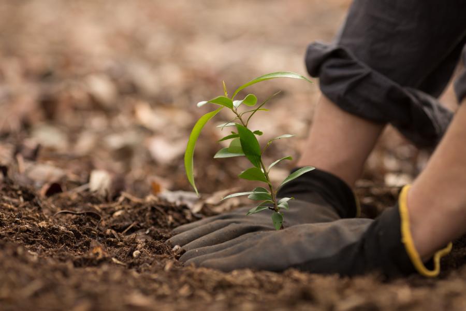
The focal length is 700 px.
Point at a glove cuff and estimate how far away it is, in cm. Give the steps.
Pixel: (410, 242)
Endpoints: (398, 198), (433, 276)
Span in pixels = sqrt((433 - 398)^2 + (276 - 198)^2) = 85 px
Real span ≈ 6.8 cm
Depth = focal length * real span / span in pixels = 700 * 6.8 / 85 = 56.0 cm
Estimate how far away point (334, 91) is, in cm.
74.6
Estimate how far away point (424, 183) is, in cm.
56.0
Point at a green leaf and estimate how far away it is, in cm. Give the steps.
Pixel: (192, 145)
Endpoints: (189, 182), (205, 114)
Span in pixels = sqrt((205 - 189)^2 + (182 - 114)^2) = 70 px
Real span ≈ 5.9 cm
Depth = focal length * real span / span in pixels = 700 * 5.9 / 70 = 59.0 cm
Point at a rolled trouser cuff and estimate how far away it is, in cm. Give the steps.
Pixel: (376, 94)
Endpoints: (306, 55), (443, 132)
Span in pixels = sqrt((443 - 306)^2 + (132 - 55)^2) = 157 px
Real span ≈ 16.9 cm
Depth = focal length * real span / span in pixels = 700 * 16.9 / 157 = 75.4 cm
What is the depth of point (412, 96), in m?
0.753
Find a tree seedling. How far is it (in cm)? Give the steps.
Pixel: (246, 147)
Endpoints: (223, 82), (276, 228)
Span in pixels = sqrt((276 - 223)^2 + (228 - 82)^2) = 155 px
Real span ≈ 13.4 cm
Depth = focal length * real span / span in pixels = 700 * 13.4 / 155 = 60.5 cm
